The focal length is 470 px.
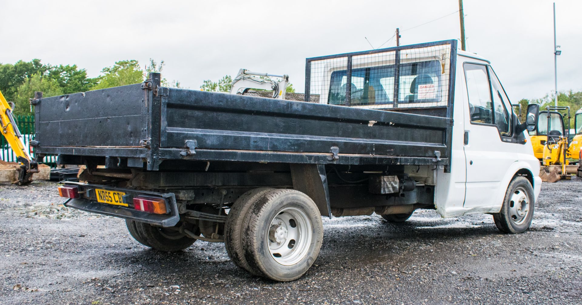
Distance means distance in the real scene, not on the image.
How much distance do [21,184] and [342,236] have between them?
8.80 metres

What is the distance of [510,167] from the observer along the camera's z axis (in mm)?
6167

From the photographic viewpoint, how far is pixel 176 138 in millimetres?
3270

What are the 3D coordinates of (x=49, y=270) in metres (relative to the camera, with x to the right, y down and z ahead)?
(-2.18, 1.07, 4.25)

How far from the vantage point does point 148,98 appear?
3186 mm

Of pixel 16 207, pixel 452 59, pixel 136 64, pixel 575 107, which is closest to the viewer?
pixel 452 59

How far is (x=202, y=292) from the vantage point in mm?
3666

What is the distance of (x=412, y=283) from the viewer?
4.01 meters

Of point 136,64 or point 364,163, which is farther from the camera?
point 136,64

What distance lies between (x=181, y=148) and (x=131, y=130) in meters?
0.38

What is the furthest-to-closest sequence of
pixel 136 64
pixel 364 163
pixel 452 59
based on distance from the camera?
pixel 136 64 → pixel 452 59 → pixel 364 163

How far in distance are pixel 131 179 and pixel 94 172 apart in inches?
32.1

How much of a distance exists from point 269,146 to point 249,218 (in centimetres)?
60

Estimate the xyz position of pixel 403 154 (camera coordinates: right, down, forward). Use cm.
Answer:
(115, 2, 477)

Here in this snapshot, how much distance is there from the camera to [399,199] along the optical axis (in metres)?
5.51

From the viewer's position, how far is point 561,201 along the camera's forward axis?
10068 mm

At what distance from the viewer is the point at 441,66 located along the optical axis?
5.45m

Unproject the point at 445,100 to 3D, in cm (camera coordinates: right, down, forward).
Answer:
(176, -59, 536)

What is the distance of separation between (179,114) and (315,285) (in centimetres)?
179

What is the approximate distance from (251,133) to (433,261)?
2489mm

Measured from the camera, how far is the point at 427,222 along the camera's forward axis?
7651mm

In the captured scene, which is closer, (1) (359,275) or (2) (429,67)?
(1) (359,275)

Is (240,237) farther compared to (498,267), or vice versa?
(498,267)
